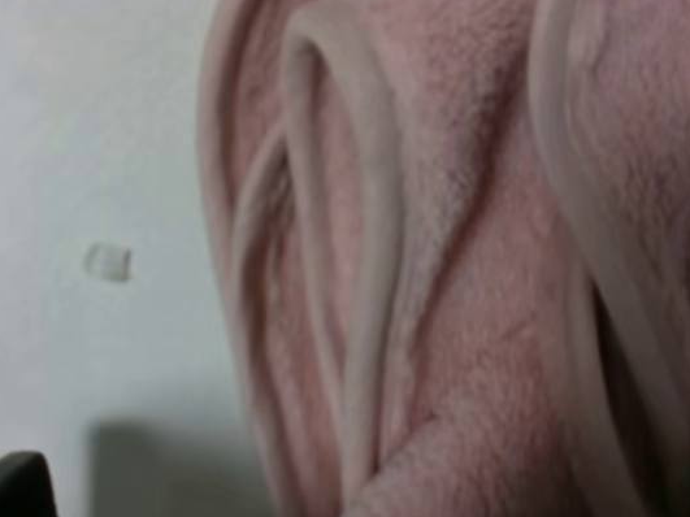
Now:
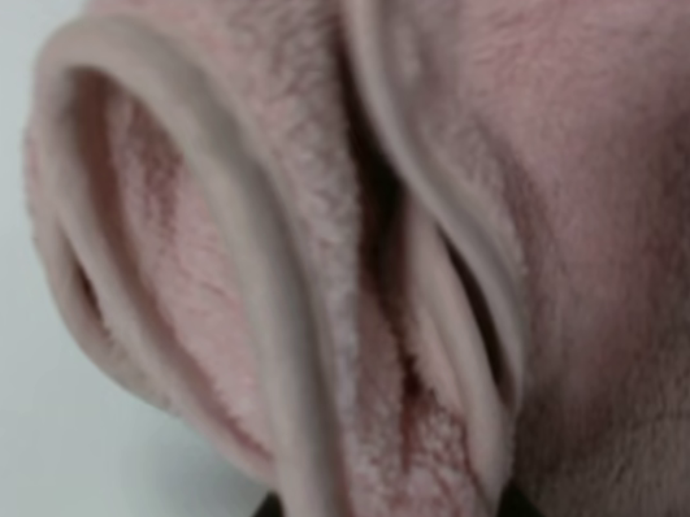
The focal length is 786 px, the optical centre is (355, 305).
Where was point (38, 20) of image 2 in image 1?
out of view
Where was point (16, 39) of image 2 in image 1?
out of view
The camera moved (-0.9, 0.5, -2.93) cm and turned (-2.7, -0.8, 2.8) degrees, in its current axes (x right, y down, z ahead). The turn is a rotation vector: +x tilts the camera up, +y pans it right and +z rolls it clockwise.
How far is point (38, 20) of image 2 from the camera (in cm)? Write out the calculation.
Same point in image 1: out of view, so can't triangulate
Estimated depth ≈ 13.7 cm
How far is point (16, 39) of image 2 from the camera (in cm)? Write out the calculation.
Same point in image 1: out of view, so can't triangulate
Estimated depth ≈ 13.7 cm
